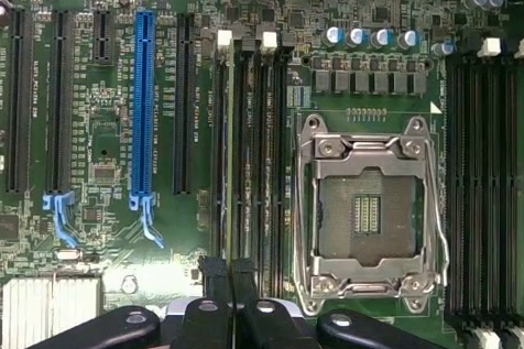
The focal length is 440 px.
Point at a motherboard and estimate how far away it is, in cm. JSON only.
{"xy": [139, 108], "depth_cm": 21.4}
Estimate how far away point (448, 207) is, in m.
0.227
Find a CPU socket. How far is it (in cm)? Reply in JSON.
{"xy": [367, 220], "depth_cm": 22.3}
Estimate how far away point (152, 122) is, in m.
0.219
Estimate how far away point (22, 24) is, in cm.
20.9
